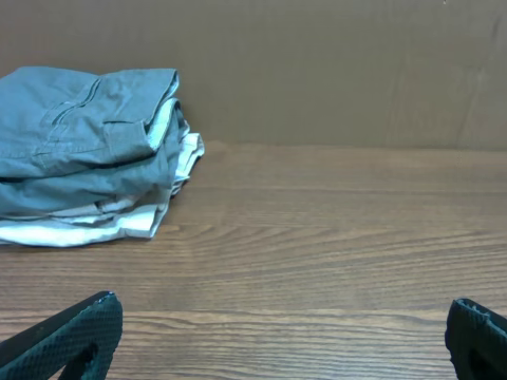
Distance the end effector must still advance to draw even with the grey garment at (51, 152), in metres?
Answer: 0.249
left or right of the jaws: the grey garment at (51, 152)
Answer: left
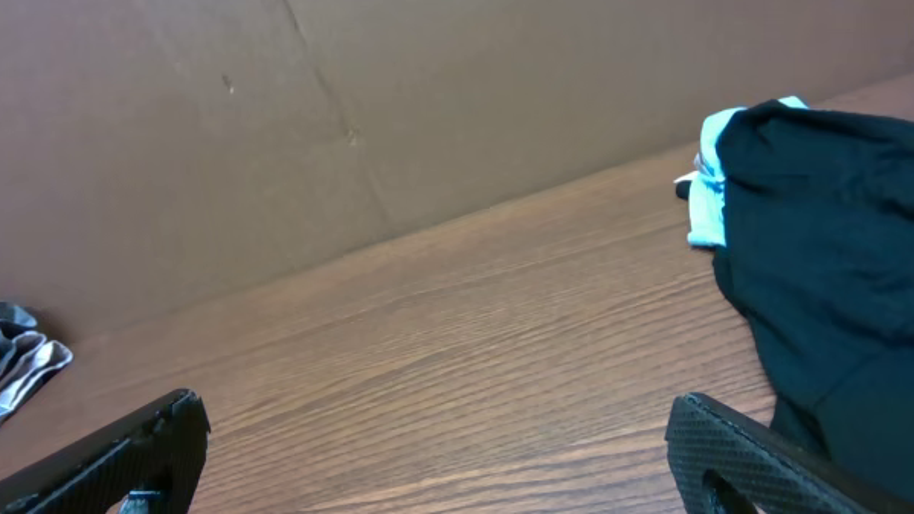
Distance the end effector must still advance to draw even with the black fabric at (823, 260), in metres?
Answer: 0.207
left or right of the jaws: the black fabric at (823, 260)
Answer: right
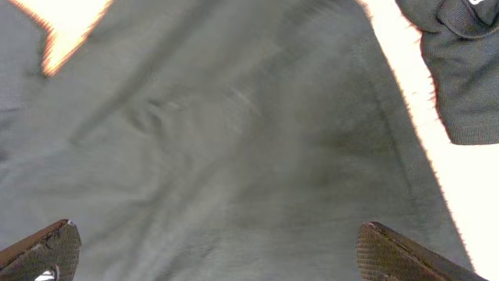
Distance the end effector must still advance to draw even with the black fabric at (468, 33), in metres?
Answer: 0.119
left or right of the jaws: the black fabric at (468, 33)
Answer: right
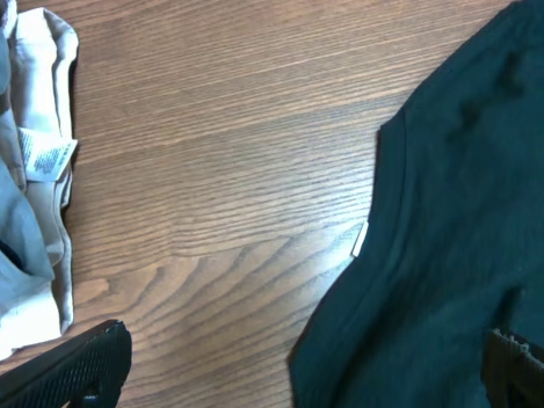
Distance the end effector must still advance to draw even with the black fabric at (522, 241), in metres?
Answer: 0.155
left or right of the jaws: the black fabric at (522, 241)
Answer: right
